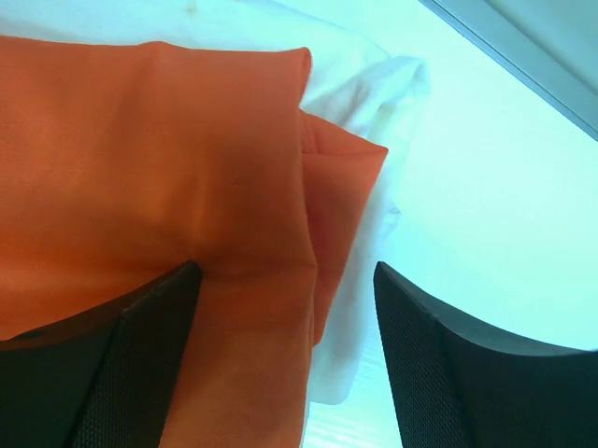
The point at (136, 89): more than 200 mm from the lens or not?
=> No.
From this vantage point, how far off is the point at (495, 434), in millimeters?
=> About 63 mm.
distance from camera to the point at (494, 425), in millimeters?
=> Somewhere near 62 mm.
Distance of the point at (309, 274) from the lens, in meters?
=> Roughly 0.137 m.
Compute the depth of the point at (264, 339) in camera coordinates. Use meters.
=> Its depth is about 0.135 m.
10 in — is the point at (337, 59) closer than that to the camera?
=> Yes.
